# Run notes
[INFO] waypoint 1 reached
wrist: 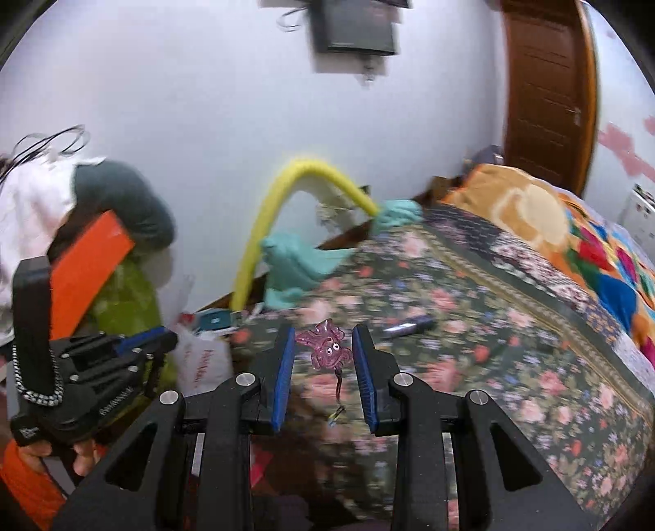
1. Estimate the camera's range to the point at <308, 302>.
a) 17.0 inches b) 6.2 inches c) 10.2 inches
a)
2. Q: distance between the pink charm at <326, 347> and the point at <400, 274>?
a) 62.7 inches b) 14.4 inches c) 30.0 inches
b)
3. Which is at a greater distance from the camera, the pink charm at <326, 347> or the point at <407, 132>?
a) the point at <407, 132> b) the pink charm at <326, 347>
a)
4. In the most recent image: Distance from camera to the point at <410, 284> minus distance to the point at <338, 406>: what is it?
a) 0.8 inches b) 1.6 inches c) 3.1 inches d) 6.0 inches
d)
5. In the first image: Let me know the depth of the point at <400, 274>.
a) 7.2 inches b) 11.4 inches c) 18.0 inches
c)
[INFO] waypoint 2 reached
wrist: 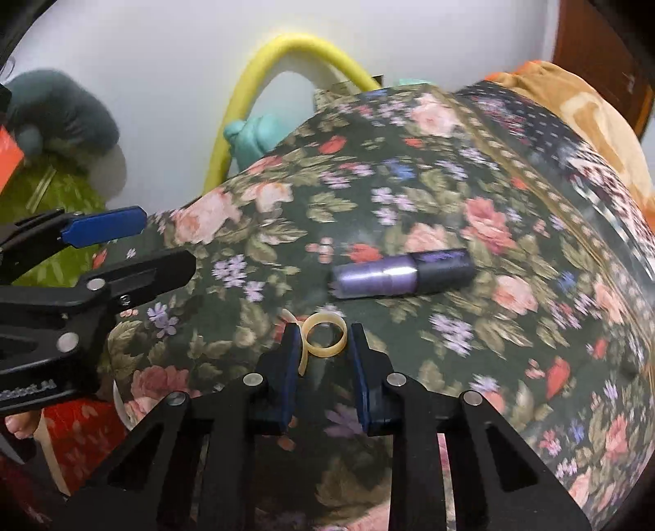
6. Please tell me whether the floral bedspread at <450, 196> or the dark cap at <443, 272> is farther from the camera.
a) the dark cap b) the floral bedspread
b)
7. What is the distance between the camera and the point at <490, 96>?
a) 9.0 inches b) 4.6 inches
a)
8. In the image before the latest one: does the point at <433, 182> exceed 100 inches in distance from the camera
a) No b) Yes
a)
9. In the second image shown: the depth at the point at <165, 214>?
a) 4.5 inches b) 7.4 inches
b)
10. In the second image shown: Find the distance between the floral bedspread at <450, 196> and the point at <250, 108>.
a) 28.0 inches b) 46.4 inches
a)
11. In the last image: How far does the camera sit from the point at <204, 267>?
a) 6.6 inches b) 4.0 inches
a)
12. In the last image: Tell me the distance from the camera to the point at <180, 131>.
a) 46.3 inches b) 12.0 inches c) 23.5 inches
c)
